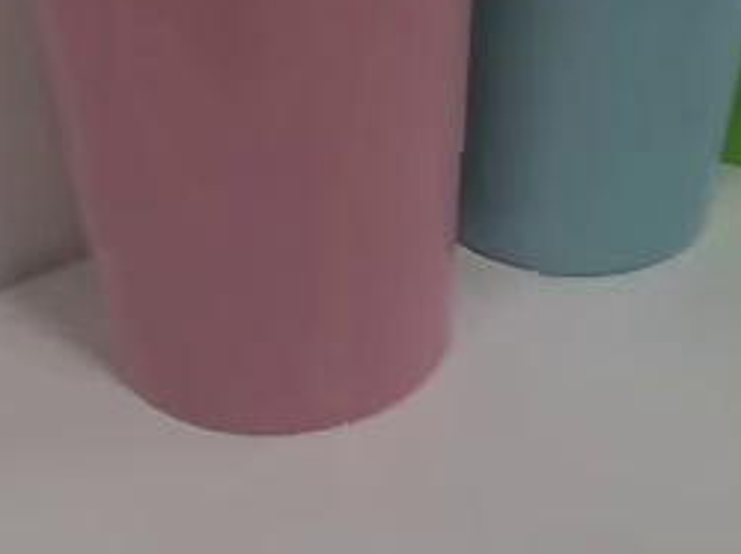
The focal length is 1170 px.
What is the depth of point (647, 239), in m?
0.56
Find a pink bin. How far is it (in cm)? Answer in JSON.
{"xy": [254, 22], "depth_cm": 35.7}
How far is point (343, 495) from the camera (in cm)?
44.5
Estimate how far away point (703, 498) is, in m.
0.45
